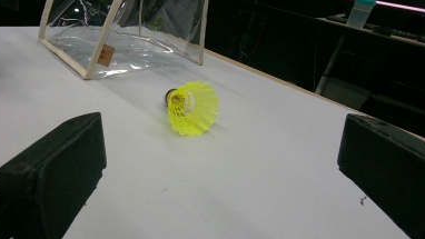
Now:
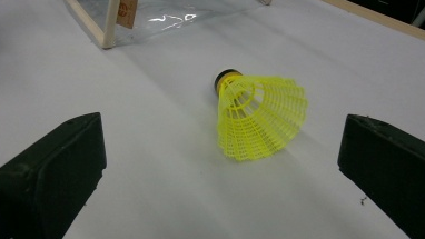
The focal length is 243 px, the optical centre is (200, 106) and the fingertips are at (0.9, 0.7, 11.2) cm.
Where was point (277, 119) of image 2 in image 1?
[203, 113]
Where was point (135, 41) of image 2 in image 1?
[107, 77]
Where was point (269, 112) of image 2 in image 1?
[199, 111]
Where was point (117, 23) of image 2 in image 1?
[97, 63]
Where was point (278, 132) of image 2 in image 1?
[204, 121]
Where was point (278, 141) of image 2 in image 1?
[204, 126]
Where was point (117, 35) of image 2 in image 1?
[96, 71]
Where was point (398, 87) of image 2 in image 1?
[277, 108]
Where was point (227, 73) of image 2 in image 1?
[172, 90]
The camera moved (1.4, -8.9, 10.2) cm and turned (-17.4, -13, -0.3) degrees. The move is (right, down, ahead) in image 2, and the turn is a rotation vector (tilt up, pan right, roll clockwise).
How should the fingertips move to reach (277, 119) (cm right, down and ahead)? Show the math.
Same point in image 1: (203, 113)
Lens distortion: small
With the camera's turn undone = (203, 113) rotated by (17.4, 13, 0.3) degrees = (261, 36)
Disparity in y = 36 - 119 = -83 px
Pixels from centre = 36 - 106 = -70 px
Depth = (focal length × move down - pixels from centre × move ahead) / disparity = (243 × (-8.9) - (-70) × 10.2) / (-83) = (-2162.7 - (-714)) / (-83) = -1448.7 / (-83) = 17.5 cm
Right of the camera = (x - centre x) × depth / focal length = (277 - 200) × 17.5 / 243 = 5.5 cm
Down from the camera = (y - centre y) × depth / focal length = (119 - 106) × 17.5 / 243 = 0.9 cm
Offset = (right, down, depth) - fingertips = (5.5, 0.9, 17.5) - (0.9, 0.7, 11.2) = (4.6, 0.2, 6.3) cm
Between the fingers? no
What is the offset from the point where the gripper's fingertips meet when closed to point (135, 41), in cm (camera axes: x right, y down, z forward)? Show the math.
Same point in image 1: (107, 77)
Lens distortion: small
With the camera's turn undone = (107, 77) rotated by (17.4, 13, 0.3) degrees = (162, 0)
Disparity in y = 0 - 41 = -41 px
Pixels from centre = 0 - 106 = -106 px
Depth = (focal length × move down - pixels from centre × move ahead) / disparity = (243 × (-8.9) - (-106) × 10.2) / (-41) = (-2162.7 - (-1081.2)) / (-41) = -1081.5 / (-41) = 26.4 cm
Right of the camera ≈ -7.2 cm
Down from the camera ≈ -7.0 cm
Offset = (right, down, depth) - fingertips = (-7.2, -7.0, 26.4) - (0.9, 0.7, 11.2) = (-8.1, -7.7, 15.2) cm
Between the fingers? no
